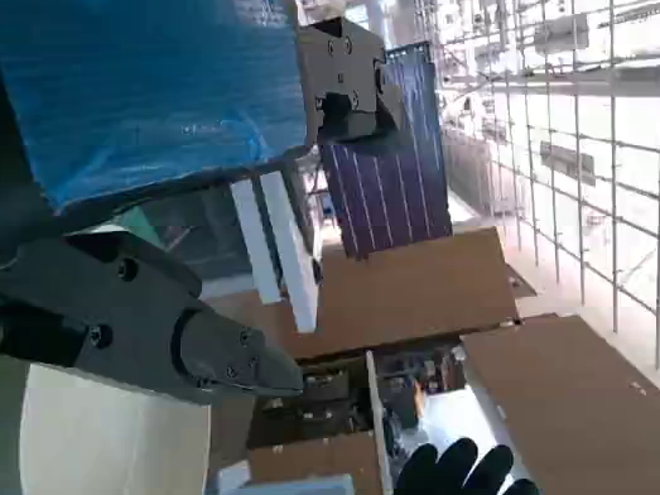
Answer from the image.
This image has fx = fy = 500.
### what depth is the spot at 466,33 at
I need it in metres. Roughly is fine. Just the number.
4.5

### Measure how far the spot at 99,467 and the spot at 621,379 are from each other. I need it in metres. Roughly is fine. Just the number.
2.6

### Which is farther out, the spot at 43,474 or the spot at 99,467?
spot at 99,467

### How far would I have to move to get from the spot at 41,412 to the spot at 622,280 in a straight line in metres? Roughly is fine. Just the number.
3.5

### Relative to the camera, is the spot at 621,379 nearer than the spot at 41,412? True or false?
False.

### The spot at 476,255 is how far from the camera in metres? Roughly is fine. Just the number.
3.6

